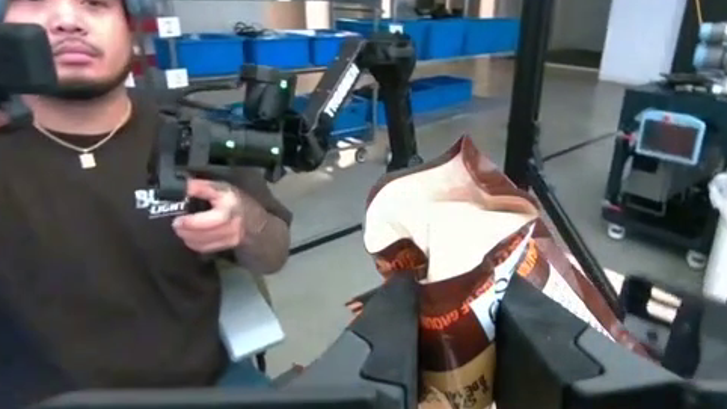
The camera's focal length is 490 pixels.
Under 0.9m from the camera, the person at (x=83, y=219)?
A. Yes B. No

A.

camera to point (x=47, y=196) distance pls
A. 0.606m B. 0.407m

A.

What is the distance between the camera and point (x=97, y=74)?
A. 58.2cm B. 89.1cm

A.

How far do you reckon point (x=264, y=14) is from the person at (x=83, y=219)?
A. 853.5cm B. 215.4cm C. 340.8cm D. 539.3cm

C.

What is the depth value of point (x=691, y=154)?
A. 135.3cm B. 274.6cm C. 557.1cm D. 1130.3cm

B.

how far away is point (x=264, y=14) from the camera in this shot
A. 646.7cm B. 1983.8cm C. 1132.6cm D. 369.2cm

D.

